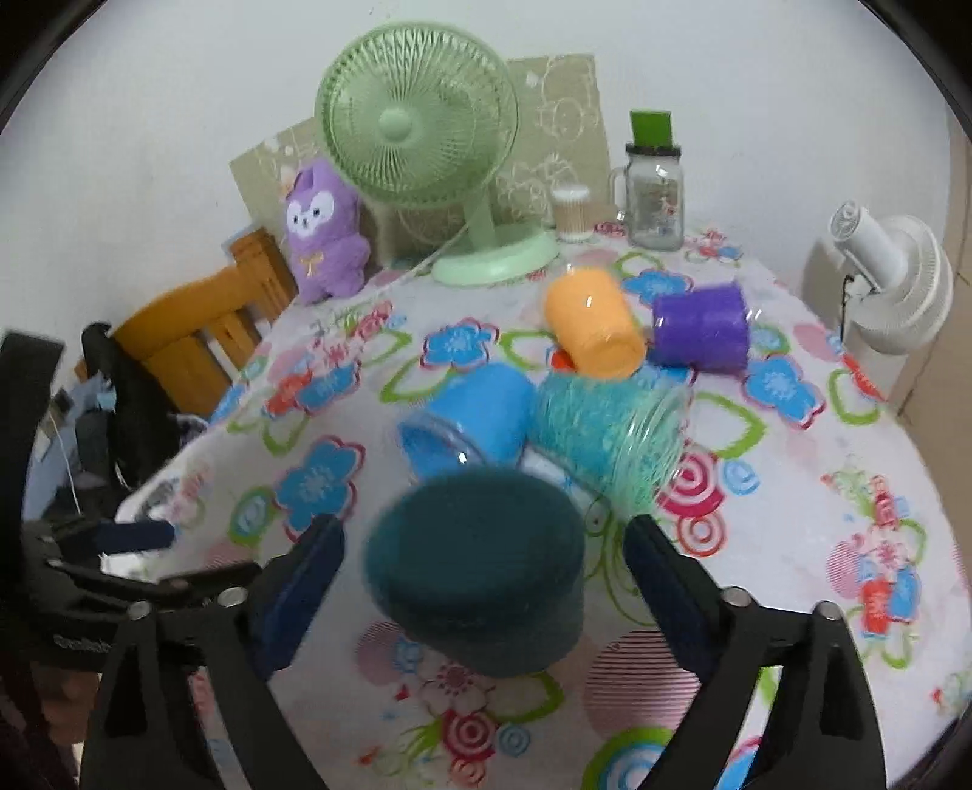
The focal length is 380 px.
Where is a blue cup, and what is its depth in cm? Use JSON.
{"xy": [477, 423], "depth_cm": 18.8}
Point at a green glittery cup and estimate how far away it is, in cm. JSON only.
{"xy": [615, 434], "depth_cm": 16.7}
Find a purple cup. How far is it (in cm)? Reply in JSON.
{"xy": [700, 327], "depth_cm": 22.8}
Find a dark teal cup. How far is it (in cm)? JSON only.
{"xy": [474, 561], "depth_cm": 8.9}
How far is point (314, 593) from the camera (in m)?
0.085
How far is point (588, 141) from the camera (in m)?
0.434
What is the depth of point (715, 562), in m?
0.165
